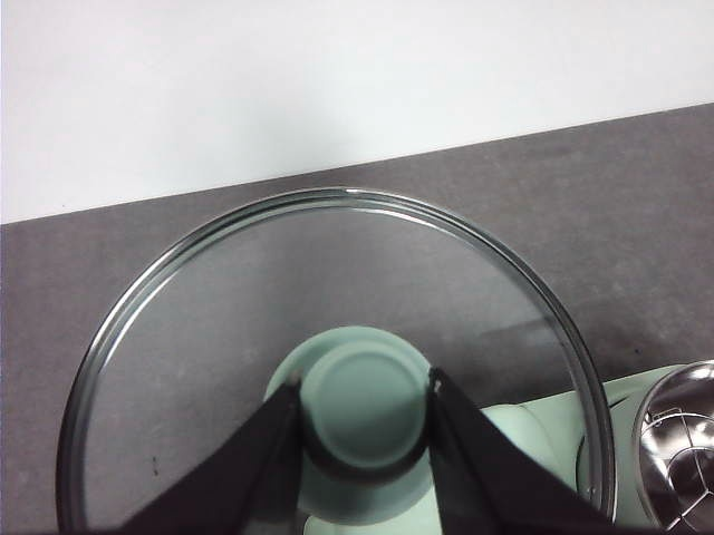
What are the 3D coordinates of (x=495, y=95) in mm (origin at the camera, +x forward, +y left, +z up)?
(559, -143, 190)

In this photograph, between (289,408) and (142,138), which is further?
(142,138)

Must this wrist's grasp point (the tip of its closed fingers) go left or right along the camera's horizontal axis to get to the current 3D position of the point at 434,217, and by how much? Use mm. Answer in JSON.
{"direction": "right", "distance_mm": 22}

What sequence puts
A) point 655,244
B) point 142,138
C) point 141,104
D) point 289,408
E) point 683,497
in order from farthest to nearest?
point 655,244
point 142,138
point 141,104
point 683,497
point 289,408

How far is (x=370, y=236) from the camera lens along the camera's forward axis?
1.618 feet

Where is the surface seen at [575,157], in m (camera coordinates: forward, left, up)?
(0.611, -0.251, 0.133)

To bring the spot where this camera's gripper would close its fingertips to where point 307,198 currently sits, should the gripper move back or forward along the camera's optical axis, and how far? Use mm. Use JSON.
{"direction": "forward", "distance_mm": 42}

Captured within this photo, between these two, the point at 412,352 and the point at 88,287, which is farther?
the point at 88,287

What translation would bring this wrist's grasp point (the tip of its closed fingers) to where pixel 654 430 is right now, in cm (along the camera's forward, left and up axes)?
(24.3, -20.7, -8.8)

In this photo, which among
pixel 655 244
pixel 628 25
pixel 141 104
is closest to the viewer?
pixel 141 104

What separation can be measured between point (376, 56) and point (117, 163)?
27.3 cm

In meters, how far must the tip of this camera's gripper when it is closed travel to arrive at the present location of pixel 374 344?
0.02

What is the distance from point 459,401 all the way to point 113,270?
494 mm

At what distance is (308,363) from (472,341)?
0.39 meters

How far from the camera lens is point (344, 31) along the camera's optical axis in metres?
0.44

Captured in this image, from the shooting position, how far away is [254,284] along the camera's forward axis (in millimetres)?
501

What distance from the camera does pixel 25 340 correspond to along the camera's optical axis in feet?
1.55

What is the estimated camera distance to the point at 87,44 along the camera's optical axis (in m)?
0.39

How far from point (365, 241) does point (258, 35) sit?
0.667ft

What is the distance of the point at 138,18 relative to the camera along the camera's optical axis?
1.270 ft

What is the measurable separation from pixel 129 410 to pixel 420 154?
0.41 m

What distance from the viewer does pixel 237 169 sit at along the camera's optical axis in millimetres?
555

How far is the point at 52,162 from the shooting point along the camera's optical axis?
0.48 m

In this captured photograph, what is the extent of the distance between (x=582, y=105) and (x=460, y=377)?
37.2cm

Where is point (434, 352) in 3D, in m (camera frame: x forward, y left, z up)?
(0.486, -0.066, -0.082)

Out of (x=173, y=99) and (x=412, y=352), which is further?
(x=173, y=99)

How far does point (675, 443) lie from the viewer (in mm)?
365
